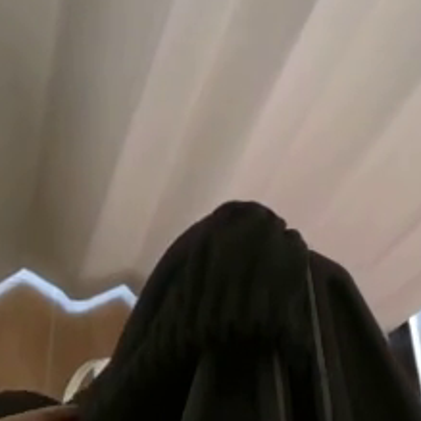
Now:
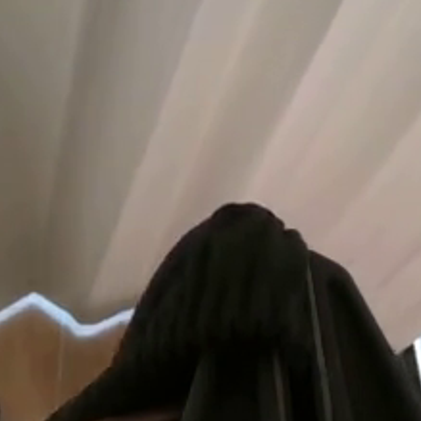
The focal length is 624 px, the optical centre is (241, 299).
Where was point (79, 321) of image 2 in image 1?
[70, 298]
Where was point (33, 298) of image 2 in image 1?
[23, 275]
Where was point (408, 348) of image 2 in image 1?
[402, 327]
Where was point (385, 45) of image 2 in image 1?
[375, 24]
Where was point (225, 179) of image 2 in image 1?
[213, 161]
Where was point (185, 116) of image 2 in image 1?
[171, 94]
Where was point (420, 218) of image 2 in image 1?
[411, 201]
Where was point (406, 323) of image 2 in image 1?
[398, 306]
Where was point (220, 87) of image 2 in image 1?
[206, 65]
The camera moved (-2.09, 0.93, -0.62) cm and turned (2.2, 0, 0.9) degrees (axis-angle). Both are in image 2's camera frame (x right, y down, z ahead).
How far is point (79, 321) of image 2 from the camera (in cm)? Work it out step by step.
Match in image 1: (70, 298)
Lens distortion: small
With the camera's turn undone = (70, 298) rotated by (-2.2, 0, -0.9) degrees = (70, 325)
Parallax in x = 70 - 79 = -9 px, too small to triangulate
Depth by eye: about 131.6 cm
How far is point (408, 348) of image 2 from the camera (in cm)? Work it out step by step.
Match in image 1: (402, 327)
Lens distortion: small
With the camera's turn undone = (402, 327) rotated by (-2.2, 0, -0.9) degrees = (403, 349)
Parallax in x = 403 - 408 = -5 px, too small to triangulate
Depth by eye: about 156.0 cm
